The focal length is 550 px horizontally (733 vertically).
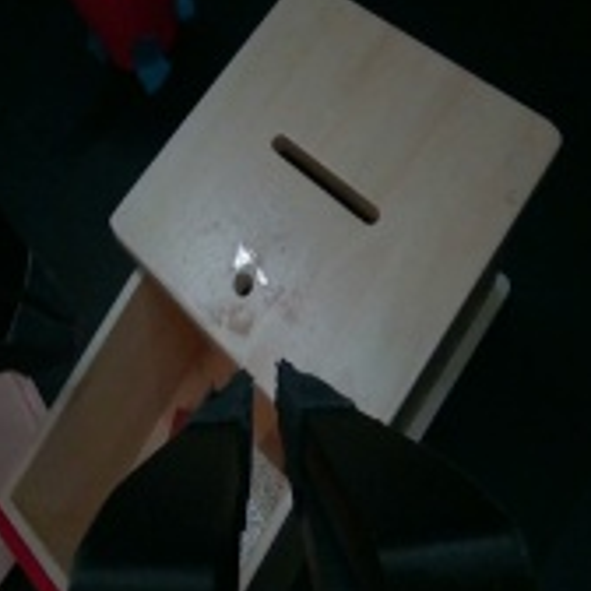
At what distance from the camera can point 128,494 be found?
8.4 cm

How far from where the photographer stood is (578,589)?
260 mm

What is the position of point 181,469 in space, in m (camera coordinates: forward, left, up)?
(0.092, 0.019, -0.022)

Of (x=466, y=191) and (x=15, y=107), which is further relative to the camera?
(x=15, y=107)

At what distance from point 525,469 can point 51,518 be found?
23.8cm

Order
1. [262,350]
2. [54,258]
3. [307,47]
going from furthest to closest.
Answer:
[54,258]
[307,47]
[262,350]

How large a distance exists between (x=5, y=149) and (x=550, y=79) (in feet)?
1.32

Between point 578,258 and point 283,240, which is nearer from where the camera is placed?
point 283,240

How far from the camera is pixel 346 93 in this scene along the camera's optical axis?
263 millimetres

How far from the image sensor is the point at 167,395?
0.32 m

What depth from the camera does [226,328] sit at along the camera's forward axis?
0.23 m

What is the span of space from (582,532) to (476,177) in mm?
138

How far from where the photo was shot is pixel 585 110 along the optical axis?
36.0 centimetres

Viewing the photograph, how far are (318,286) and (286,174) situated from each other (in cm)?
4.6

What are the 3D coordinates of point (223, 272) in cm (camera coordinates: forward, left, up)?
(23.7, 3.1, 0.7)

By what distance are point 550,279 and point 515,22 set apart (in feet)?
0.50

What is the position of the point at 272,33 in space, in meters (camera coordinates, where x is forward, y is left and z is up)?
(0.283, 0.012, 0.099)

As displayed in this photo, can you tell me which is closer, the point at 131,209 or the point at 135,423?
the point at 131,209

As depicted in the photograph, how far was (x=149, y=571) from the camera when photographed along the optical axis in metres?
0.07

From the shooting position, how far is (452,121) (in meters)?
0.25

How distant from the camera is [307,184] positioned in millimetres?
248

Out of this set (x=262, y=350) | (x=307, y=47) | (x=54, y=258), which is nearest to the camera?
(x=262, y=350)

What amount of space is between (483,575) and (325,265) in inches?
6.48
